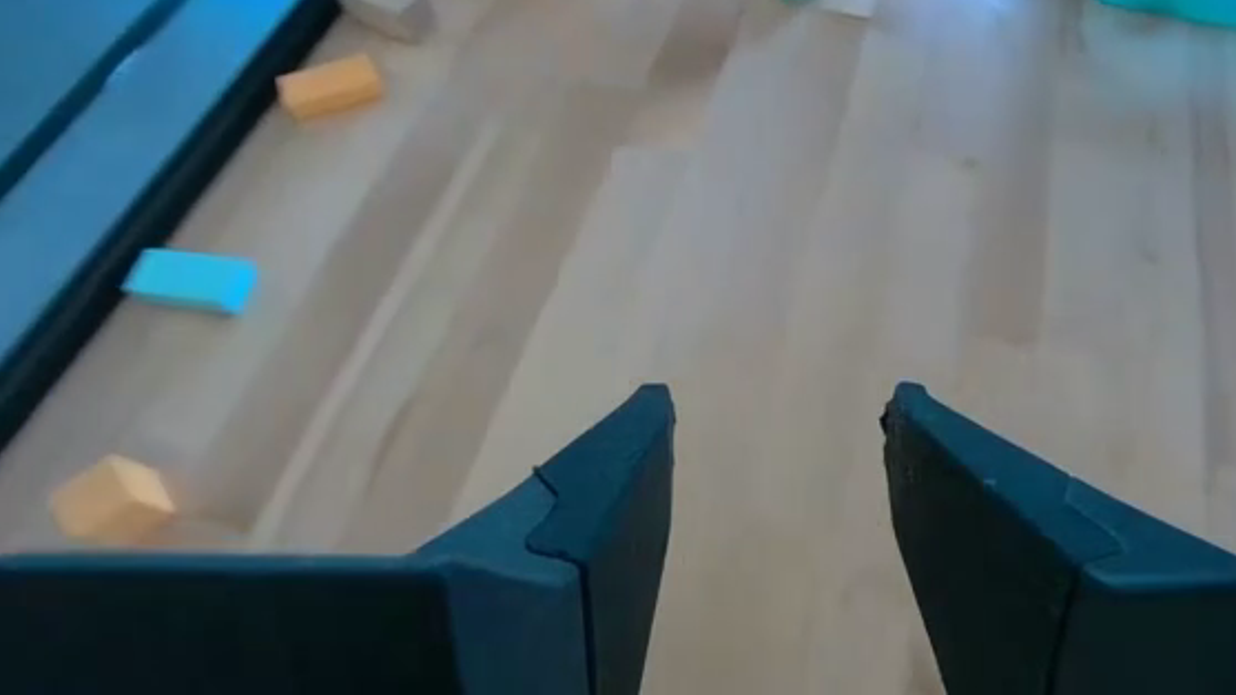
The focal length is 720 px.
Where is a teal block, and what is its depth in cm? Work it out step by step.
Location: (200, 282)
Edges: (131, 272), (252, 288)
Size in pixels = sqrt((252 - 131)^2 + (288 - 272)^2) = 122 px
Physical size: about 6.8 cm
Distance from the camera = focal length * physical size / size in pixels = 720 * 6.8 / 122 = 40.1 cm
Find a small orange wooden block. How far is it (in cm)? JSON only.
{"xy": [111, 505], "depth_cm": 33.4}
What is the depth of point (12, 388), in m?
0.377
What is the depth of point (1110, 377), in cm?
40.9
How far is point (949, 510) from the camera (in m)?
0.078
